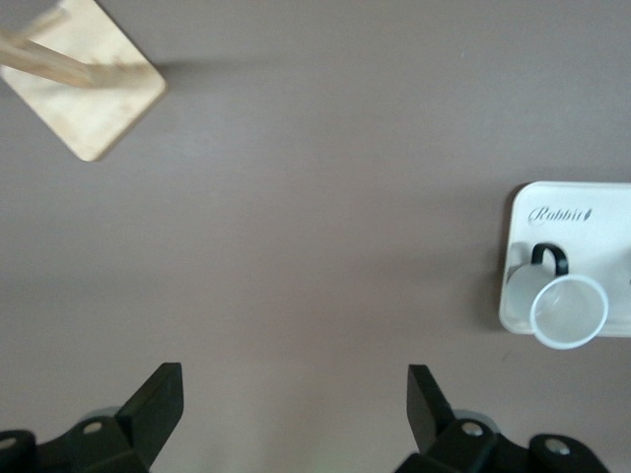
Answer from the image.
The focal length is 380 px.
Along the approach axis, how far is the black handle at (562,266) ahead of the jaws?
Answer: Looks like 0.312 meters.
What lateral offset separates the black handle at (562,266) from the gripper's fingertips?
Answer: From here, 0.315 meters right.
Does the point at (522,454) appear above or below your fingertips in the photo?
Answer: The point at (522,454) appears below the fingertips in the photo.
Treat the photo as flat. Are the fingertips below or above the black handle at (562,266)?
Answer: The fingertips appear below the black handle at (562,266) in the photo.
